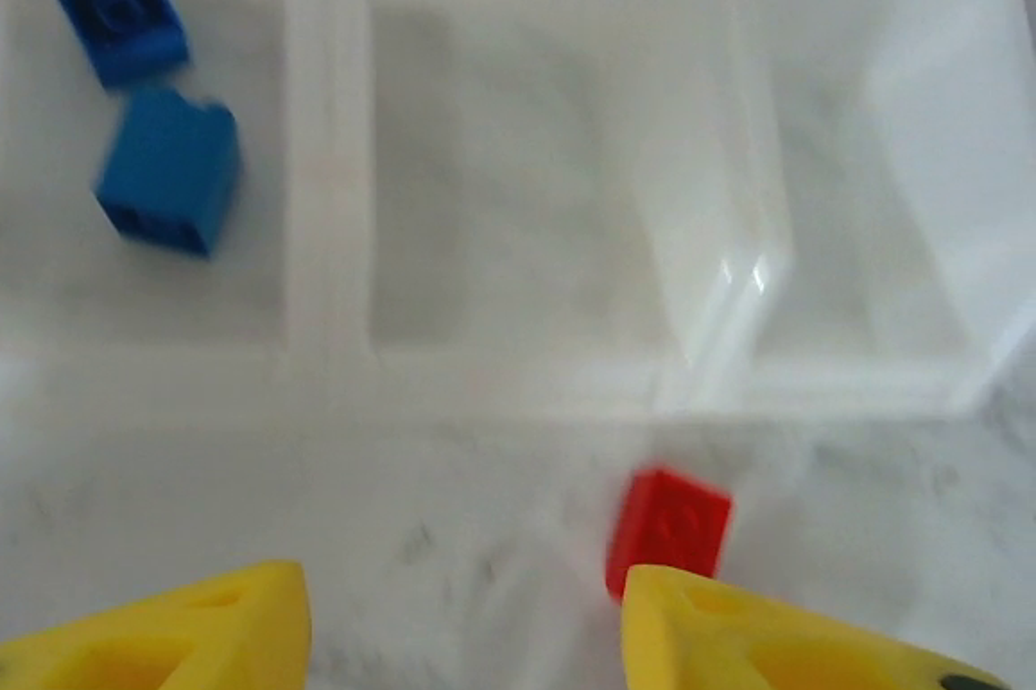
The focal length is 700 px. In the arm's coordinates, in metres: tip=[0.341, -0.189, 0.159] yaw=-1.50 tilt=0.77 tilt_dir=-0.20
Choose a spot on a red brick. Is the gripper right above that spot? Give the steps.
Red brick: pixel (673, 527)
Where the gripper would land: (358, 561)
Offset right in the picture: about 0.104 m
Offset up in the picture: about 0.013 m
Picture right, in the arm's axes = (cos(yaw), sin(yaw)) = (cos(-1.50), sin(-1.50)) = (0.071, -0.997)
Picture up, in the arm's axes = (-sin(yaw), cos(yaw)) = (0.997, 0.071)
Move = offset right * picture right + offset up * picture up = 0.104 * (0.071, -0.997) + 0.013 * (0.997, 0.071) = (0.020, -0.103) m
Goal = tip + move = (0.341, -0.189) + (0.020, -0.103) = (0.361, -0.292) m
Length of the move = sqrt(0.020^2 + (-0.103)^2) = 0.105 m
Lined up (within 0.02 m)? 0.105 >= 0.02, so no
